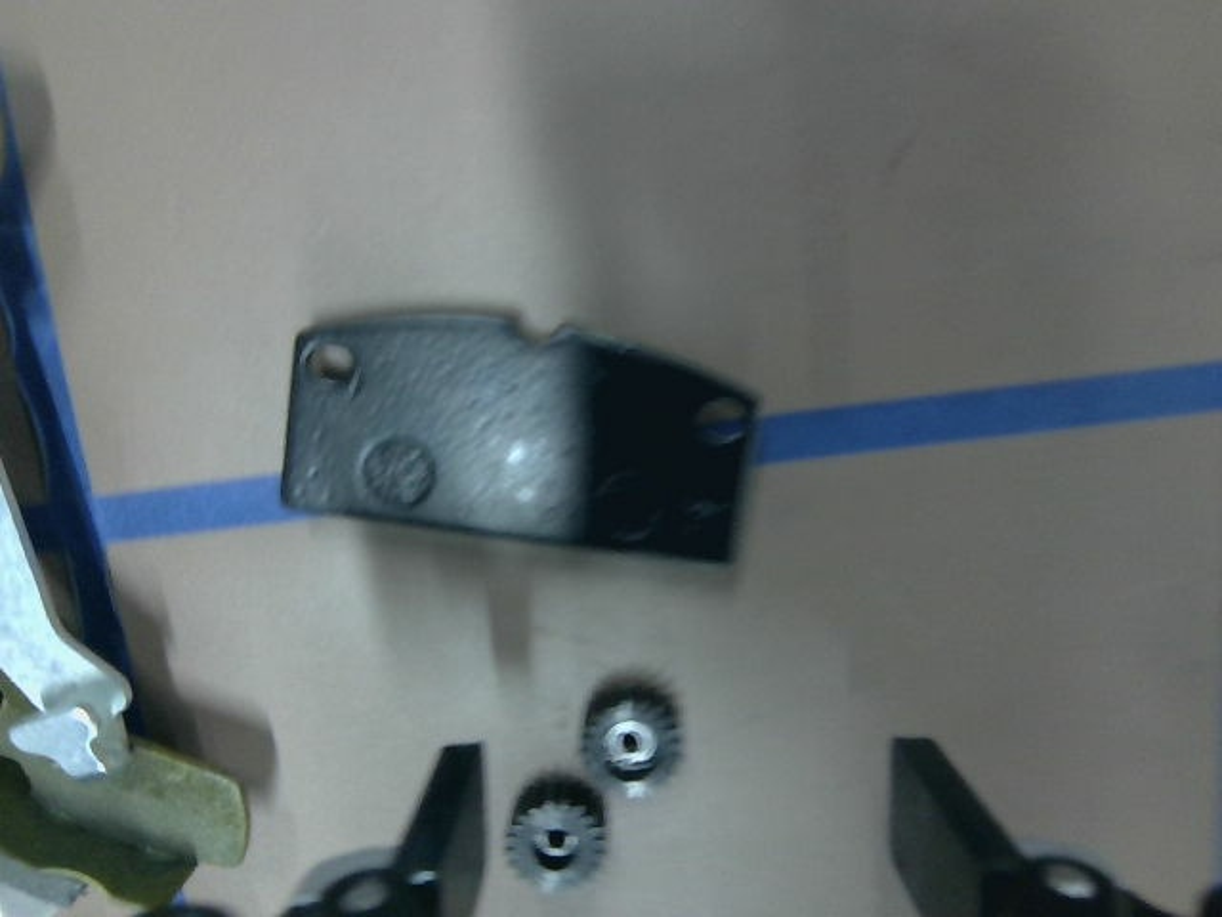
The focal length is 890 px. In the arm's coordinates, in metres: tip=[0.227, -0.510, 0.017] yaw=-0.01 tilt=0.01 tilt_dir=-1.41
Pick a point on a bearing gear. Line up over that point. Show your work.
Bearing gear: at (629, 730)
Where the gripper would land: (675, 716)
Gap right in the image ≈ -0.010 m
Gap up in the image ≈ -0.003 m
Image right, in the arm's axes = (cos(yaw), sin(yaw)) = (cos(-0.01), sin(-0.01)) = (1.000, -0.010)
Image up, in the arm's axes = (-sin(yaw), cos(yaw)) = (0.010, 1.000)
Move = gap right · image right + gap up · image up = -0.010 · (1.000, -0.010) + (-0.003) · (0.010, 1.000) = (-0.010, -0.003) m
Goal = tip + move = (0.227, -0.510) + (-0.010, -0.003) = (0.217, -0.513) m
Distance to move = √((-0.010)² + (-0.003)²) = 0.010 m
Lined up before the move (within 0.02 m)? 0.010 < 0.02, so yes
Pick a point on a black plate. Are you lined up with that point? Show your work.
Black plate: at (518, 436)
Where the gripper would land: (675, 716)
Gap right in the image ≈ -0.029 m
Gap up in the image ≈ 0.062 m
Image right, in the arm's axes = (cos(yaw), sin(yaw)) = (cos(-0.01), sin(-0.01)) = (1.000, -0.010)
Image up, in the arm's axes = (-sin(yaw), cos(yaw)) = (0.010, 1.000)
Move = gap right · image right + gap up · image up = -0.029 · (1.000, -0.010) + 0.062 · (0.010, 1.000) = (-0.028, 0.062) m
Goal = tip + move = (0.227, -0.510) + (-0.028, 0.062) = (0.199, -0.448) m
Distance to move = √((-0.028)² + 0.062²) = 0.068 m
Lined up (within 0.02 m)? 0.068 ≥ 0.02, so no
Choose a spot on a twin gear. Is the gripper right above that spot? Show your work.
Twin gear: at (556, 833)
Where the gripper would land: (675, 716)
Gap right in the image ≈ -0.026 m
Gap up in the image ≈ -0.026 m
Image right, in the arm's axes = (cos(yaw), sin(yaw)) = (cos(-0.01), sin(-0.01)) = (1.000, -0.010)
Image up, in the arm's axes = (-sin(yaw), cos(yaw)) = (0.010, 1.000)
Move = gap right · image right + gap up · image up = -0.026 · (1.000, -0.010) + (-0.026) · (0.010, 1.000) = (-0.026, -0.026) m
Goal = tip + move = (0.227, -0.510) + (-0.026, -0.026) = (0.201, -0.536) m
Distance to move = √((-0.026)² + (-0.026)²) = 0.037 m
Lined up (within 0.02 m)? 0.037 ≥ 0.02, so no
